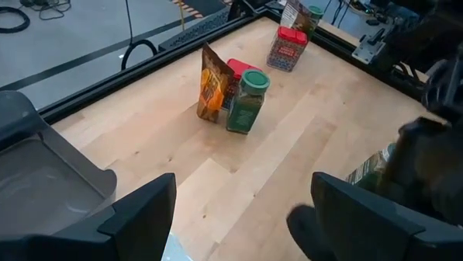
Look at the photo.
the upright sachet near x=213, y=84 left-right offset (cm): left by 2
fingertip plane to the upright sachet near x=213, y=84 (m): 0.31
